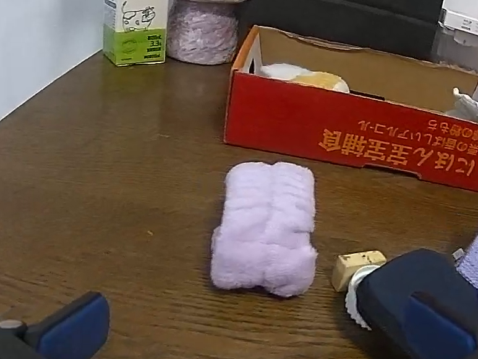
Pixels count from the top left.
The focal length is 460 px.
[request] How wide does the lilac towel @ (260, 243) measure? (in mm) Roughly is fine. Leave out the unit.
[reply] 53
[request] What's the distance to the lilac towel @ (260, 243) from the camera position? (in mm) Roughly is fine. Leave out the unit.
[reply] 243
[request] Using depth, how far is the red cardboard box @ (391, 123) from the lilac towel @ (260, 243)? (in mm) Roughly is fine. Leave out the unit.
[reply] 214
